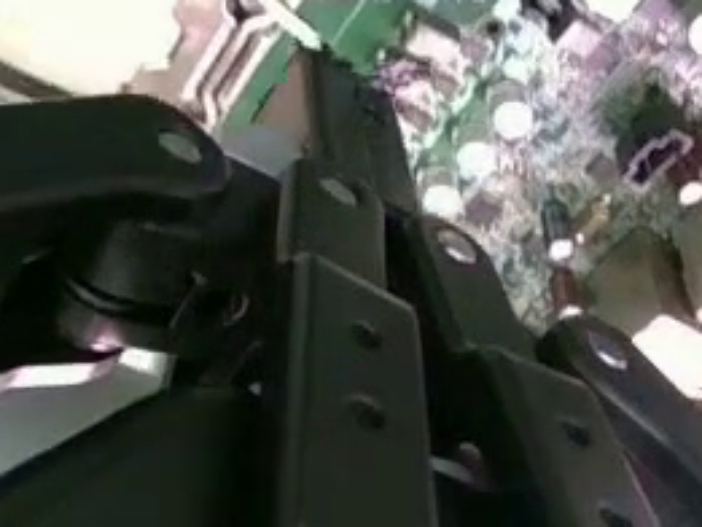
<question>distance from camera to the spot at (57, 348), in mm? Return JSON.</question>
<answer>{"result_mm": 107}</answer>
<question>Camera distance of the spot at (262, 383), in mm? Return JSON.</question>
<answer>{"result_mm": 87}</answer>
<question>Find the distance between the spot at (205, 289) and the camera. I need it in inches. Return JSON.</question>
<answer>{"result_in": 4.4}</answer>
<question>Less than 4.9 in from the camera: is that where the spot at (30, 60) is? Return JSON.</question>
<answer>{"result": false}</answer>
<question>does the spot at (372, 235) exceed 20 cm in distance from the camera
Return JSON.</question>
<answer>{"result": false}</answer>
